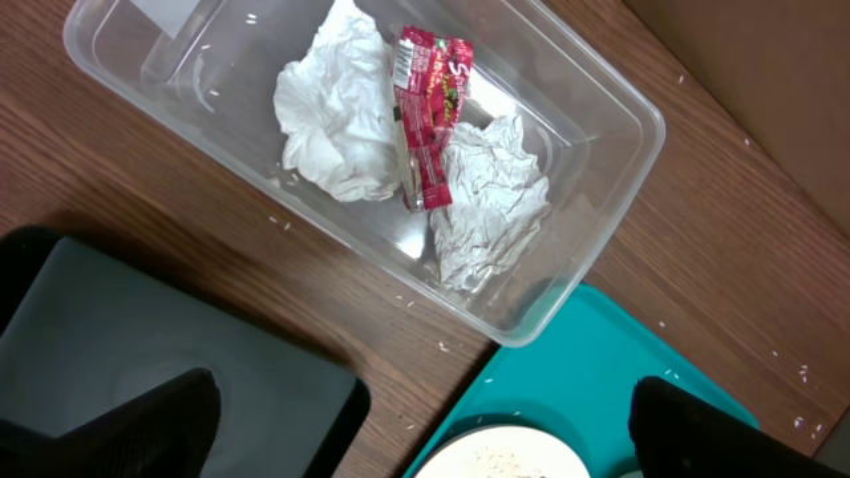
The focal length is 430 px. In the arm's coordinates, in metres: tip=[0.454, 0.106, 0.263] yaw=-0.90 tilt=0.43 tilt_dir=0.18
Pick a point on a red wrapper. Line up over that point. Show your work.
Red wrapper: pixel (432, 68)
Going straight down, the gripper lands at: (355, 255)
Gap right in the picture ≈ 0.055 m
Gap up in the picture ≈ 0.145 m
Picture right, in the arm's axes = (cos(yaw), sin(yaw)) = (cos(-0.90), sin(-0.90)) = (0.622, -0.783)
Picture up, in the arm's axes = (-sin(yaw), cos(yaw)) = (0.783, 0.622)
Move = gap right × picture right + gap up × picture up = 0.055 × (0.622, -0.783) + 0.145 × (0.783, 0.622) = (0.148, 0.047) m
Goal = tip + move = (0.454, 0.106) + (0.148, 0.047) = (0.602, 0.153) m
Length of the move = √(0.148² + 0.047²) = 0.155 m
Already lined up (within 0.02 m)? 0.155 ≥ 0.02, so no
